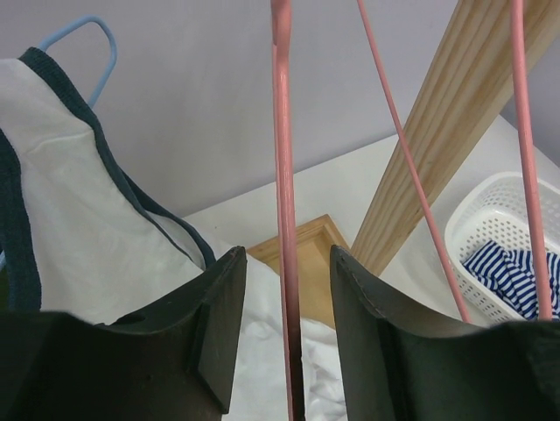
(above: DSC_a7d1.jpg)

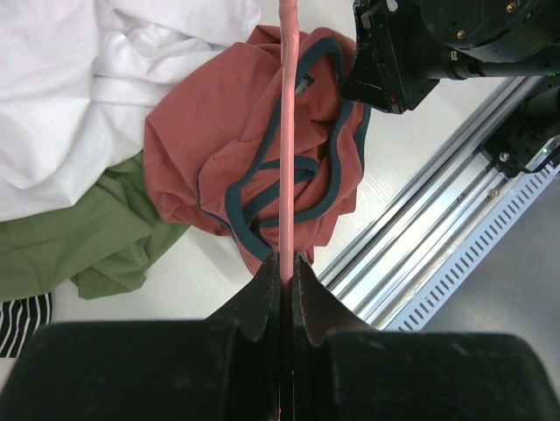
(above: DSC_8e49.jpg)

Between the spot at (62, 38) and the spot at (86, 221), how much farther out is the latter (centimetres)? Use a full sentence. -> Along the viewing axis, the spot at (86, 221) lies beyond the spot at (62, 38) by 5.3 centimetres.
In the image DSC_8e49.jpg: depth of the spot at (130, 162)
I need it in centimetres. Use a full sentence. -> Along the camera's viewing axis, the spot at (130, 162) is 39.1 centimetres out.
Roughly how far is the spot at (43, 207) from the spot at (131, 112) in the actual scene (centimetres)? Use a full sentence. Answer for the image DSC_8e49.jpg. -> The direct distance between the spot at (43, 207) and the spot at (131, 112) works out to 13.0 centimetres.
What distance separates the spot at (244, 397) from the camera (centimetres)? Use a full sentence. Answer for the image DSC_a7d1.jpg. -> The camera is separated from the spot at (244, 397) by 37.6 centimetres.
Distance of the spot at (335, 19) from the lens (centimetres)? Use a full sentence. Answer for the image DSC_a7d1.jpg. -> The distance from the camera to the spot at (335, 19) is 44.3 centimetres.
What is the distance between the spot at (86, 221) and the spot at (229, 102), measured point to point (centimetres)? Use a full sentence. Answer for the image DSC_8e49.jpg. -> The segment joining the spot at (86, 221) and the spot at (229, 102) has a length of 20.0 centimetres.
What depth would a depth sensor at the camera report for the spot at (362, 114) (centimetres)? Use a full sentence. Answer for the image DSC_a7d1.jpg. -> The spot at (362, 114) lies at roughly 62.6 centimetres from the camera.
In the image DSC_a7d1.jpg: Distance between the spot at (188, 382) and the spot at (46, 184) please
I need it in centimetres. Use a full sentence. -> From the spot at (188, 382) to the spot at (46, 184) it is 16.0 centimetres.
